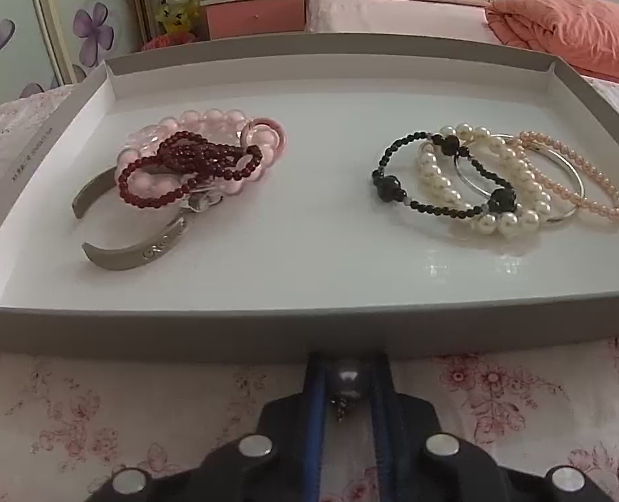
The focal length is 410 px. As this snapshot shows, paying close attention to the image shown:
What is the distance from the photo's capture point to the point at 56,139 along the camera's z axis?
0.658ft

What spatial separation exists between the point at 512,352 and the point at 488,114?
0.530 feet

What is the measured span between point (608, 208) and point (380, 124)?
0.130 m

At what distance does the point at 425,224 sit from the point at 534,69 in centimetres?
17.9

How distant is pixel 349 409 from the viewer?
0.119 metres

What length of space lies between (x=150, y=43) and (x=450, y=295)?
6.502 feet

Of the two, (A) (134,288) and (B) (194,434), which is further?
(A) (134,288)

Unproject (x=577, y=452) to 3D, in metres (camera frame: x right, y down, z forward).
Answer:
(0.086, 0.065, 0.100)

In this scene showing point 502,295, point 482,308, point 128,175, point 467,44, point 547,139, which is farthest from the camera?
point 467,44

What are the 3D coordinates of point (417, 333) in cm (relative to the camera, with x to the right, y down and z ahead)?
(3.0, 2.3, 11.1)

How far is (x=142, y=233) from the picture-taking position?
17.2cm

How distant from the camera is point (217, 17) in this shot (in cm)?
158.0

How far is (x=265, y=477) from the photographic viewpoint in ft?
0.228

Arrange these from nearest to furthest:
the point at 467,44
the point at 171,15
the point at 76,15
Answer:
1. the point at 467,44
2. the point at 76,15
3. the point at 171,15

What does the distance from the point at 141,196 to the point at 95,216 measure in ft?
0.120

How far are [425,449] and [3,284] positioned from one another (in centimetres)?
18.8

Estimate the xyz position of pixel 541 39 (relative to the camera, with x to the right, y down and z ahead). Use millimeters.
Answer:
(626, -602, 902)

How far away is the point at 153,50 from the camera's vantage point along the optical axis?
0.808 feet

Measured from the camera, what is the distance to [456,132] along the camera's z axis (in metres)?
0.199

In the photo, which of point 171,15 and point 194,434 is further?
point 171,15

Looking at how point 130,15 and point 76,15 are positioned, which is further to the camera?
point 130,15

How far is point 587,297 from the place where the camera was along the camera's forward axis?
3.92 inches

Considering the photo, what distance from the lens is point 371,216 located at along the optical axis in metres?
0.172
